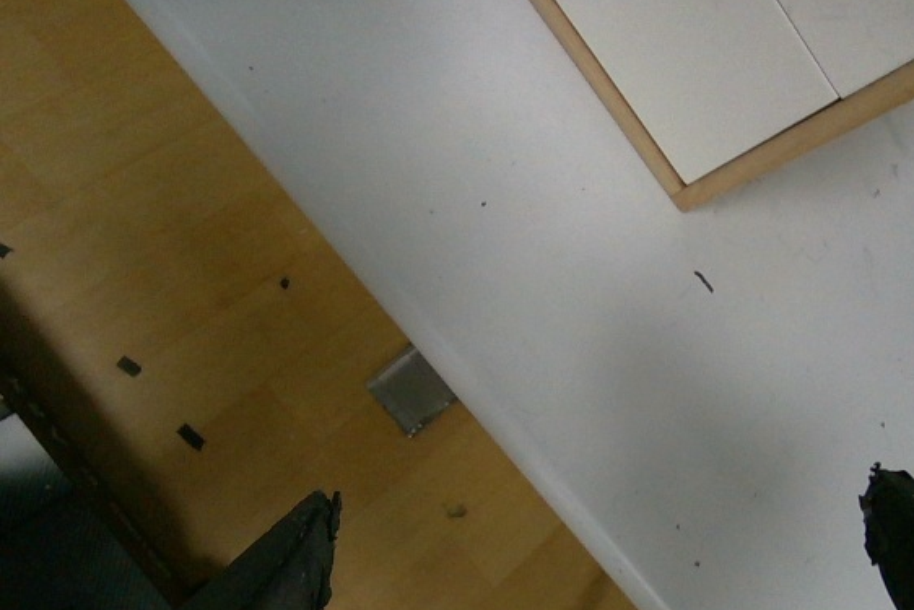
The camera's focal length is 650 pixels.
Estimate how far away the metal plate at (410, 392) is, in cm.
102.3
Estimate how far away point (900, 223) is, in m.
0.417
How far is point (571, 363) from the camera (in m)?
0.321
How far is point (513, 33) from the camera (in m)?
0.328
